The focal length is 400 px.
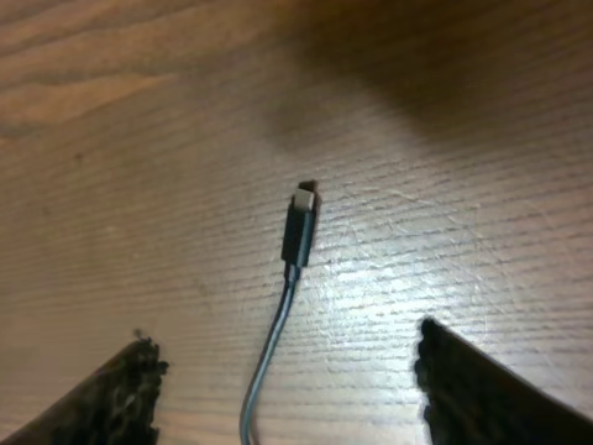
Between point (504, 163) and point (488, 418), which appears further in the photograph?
point (504, 163)

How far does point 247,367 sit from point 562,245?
13.9 centimetres

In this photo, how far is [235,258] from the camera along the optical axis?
0.568 feet

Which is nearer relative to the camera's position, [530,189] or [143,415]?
[143,415]

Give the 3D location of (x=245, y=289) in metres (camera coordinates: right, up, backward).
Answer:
(-0.023, -0.030, -0.177)

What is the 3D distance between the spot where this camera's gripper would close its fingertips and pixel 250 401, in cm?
11.4

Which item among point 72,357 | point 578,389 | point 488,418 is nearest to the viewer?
point 488,418

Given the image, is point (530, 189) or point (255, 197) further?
point (255, 197)

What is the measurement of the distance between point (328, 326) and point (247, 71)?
0.355 ft

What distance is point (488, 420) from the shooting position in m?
0.06

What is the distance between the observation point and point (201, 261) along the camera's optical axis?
0.584 feet

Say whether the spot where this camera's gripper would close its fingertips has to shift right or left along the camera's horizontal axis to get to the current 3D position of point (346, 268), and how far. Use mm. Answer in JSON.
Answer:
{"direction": "right", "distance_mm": 26}

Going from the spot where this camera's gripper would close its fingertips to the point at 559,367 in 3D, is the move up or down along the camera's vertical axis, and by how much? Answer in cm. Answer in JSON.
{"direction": "down", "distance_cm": 1.9}

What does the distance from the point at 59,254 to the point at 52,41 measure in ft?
0.33

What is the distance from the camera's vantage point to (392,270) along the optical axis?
6.19 inches

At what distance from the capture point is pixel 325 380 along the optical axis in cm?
18.2

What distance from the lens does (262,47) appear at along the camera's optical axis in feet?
0.47

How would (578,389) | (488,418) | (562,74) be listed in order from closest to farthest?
(488,418), (562,74), (578,389)

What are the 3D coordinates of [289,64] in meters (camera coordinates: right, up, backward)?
(-0.003, 0.056, -0.142)

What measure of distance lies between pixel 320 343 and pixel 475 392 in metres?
0.11

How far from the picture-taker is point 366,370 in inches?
6.88

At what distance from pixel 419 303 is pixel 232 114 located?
0.338 ft

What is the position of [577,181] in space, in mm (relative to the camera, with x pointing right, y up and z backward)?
(90, 13, -132)

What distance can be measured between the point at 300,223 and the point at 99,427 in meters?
0.10

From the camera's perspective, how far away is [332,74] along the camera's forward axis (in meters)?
0.14

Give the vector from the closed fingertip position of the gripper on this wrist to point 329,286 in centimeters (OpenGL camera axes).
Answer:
(1.9, 0.8, -7.1)

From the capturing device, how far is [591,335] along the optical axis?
0.15 metres
